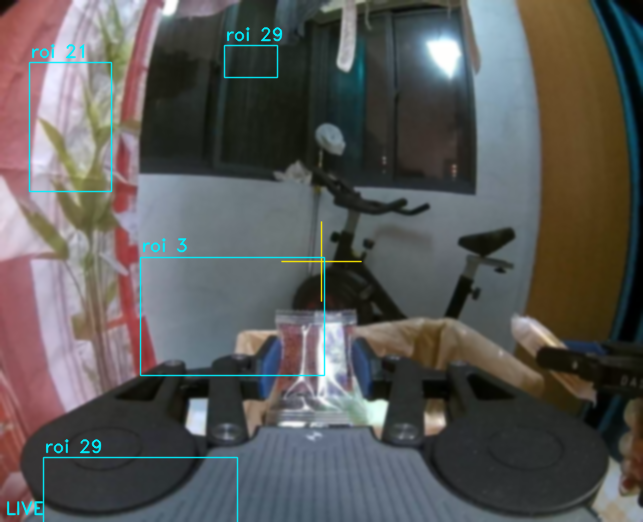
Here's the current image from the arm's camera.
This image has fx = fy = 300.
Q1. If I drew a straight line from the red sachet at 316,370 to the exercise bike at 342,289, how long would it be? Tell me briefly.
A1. Looks like 130 cm.

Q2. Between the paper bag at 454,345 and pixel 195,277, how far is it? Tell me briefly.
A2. Approximately 106 cm.

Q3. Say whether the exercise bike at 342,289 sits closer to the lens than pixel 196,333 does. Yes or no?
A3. no

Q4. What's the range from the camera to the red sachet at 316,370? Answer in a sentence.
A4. It's 13 cm away.

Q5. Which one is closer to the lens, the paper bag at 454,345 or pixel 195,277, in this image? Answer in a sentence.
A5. That would be the paper bag at 454,345.

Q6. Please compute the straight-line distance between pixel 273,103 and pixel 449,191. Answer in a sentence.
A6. I get 111 cm.

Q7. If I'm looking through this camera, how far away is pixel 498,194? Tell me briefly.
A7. Depth: 119 cm.

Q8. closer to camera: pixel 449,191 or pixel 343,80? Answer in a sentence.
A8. That's pixel 449,191.

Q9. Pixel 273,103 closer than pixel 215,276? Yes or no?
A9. no

